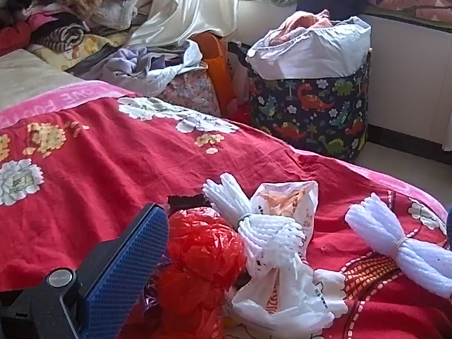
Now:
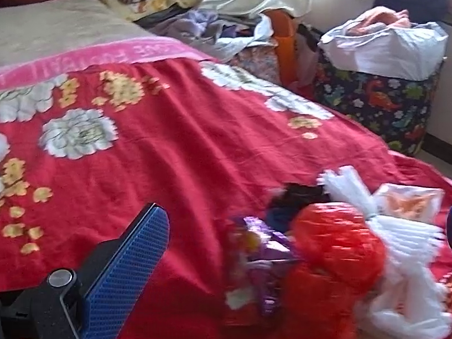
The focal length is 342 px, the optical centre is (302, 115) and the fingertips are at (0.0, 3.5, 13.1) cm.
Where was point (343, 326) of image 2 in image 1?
[206, 317]
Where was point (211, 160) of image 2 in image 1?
[117, 187]
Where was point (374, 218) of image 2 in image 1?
[248, 218]
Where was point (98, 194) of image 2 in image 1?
[28, 231]
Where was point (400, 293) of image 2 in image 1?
[273, 285]
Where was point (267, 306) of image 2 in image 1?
[147, 305]
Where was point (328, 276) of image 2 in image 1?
[189, 274]
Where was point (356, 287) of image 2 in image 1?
[214, 281]
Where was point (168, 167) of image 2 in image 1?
[82, 200]
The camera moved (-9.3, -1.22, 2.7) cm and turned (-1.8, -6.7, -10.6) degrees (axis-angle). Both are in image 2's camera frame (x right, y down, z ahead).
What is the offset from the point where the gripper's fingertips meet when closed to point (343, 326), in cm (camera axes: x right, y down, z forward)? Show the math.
Match in image 1: (206, 317)
Lens distortion: too large to triangulate
Depth ≈ 18.5 cm
Right of the camera ≈ 2.6 cm
Down from the camera ≈ 13.3 cm
From the fingertips = (right, down, depth) − fingertips = (2.6, 13.3, 18.5) − (0.0, 3.5, 13.1) = (2.6, 9.8, 5.4) cm
If I closed now, would that point be between the fingertips? no
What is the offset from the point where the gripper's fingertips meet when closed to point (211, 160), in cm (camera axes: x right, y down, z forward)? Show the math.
Match in image 1: (117, 187)
Lens distortion: too large to triangulate
Depth ≈ 36.8 cm
Right of the camera ≈ -10.1 cm
Down from the camera ≈ 4.9 cm
From the fingertips = (right, down, depth) − fingertips = (-10.1, 4.9, 36.8) − (0.0, 3.5, 13.1) = (-10.1, 1.4, 23.7) cm
If I closed now, would that point be between the fingertips? no
